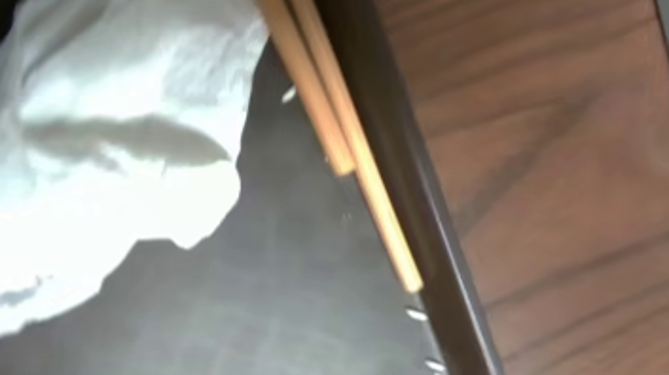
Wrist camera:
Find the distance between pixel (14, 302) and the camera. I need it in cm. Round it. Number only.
16
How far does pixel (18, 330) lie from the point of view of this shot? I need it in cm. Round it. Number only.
18
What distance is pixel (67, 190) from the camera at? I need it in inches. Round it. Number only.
6
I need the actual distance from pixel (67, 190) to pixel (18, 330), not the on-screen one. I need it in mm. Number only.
55
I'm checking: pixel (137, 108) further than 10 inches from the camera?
nope
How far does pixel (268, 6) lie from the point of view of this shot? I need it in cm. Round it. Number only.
17
